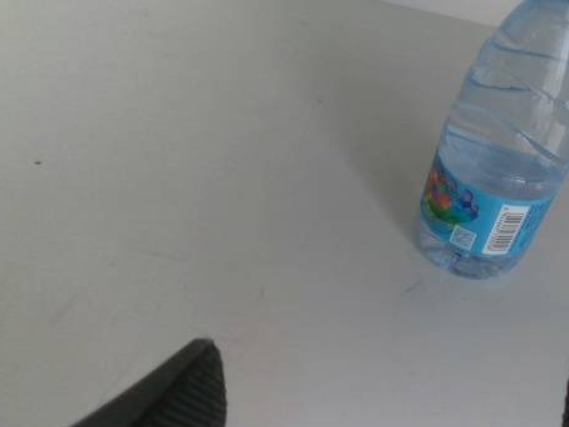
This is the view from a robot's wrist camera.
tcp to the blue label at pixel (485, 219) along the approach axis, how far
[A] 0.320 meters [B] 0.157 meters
[B]
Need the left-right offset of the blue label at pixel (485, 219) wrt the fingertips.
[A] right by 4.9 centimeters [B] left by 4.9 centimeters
[A]
